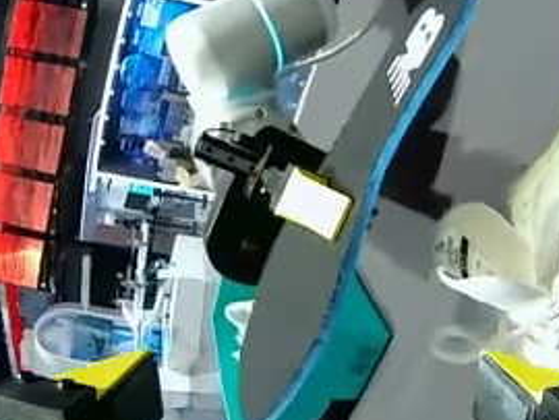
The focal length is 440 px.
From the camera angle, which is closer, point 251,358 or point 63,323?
point 251,358

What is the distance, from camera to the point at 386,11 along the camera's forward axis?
0.675m

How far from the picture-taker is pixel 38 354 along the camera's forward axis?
15.526 feet

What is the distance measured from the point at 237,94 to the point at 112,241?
5.914 metres

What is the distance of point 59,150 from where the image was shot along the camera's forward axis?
540.5 cm

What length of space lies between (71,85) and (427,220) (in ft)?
19.005

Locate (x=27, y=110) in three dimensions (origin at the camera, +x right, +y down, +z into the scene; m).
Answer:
(-3.453, -1.300, 5.141)

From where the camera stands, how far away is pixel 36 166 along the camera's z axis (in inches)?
212.01

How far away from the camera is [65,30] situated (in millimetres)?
4930

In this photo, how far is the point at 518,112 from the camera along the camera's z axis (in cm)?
37.3

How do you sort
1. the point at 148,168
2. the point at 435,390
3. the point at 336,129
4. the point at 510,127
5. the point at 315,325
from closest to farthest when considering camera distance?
the point at 315,325
the point at 510,127
the point at 435,390
the point at 336,129
the point at 148,168

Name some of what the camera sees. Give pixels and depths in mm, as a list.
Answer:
- insole [348,158]: 224 mm

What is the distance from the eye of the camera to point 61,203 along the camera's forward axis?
5.593m

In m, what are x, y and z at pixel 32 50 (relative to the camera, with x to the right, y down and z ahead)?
(-3.363, -2.059, 4.898)

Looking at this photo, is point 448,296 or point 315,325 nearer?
point 315,325

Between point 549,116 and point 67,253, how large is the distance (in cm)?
641.2

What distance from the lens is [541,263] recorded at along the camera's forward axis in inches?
8.98

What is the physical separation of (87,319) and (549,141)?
5.831 metres
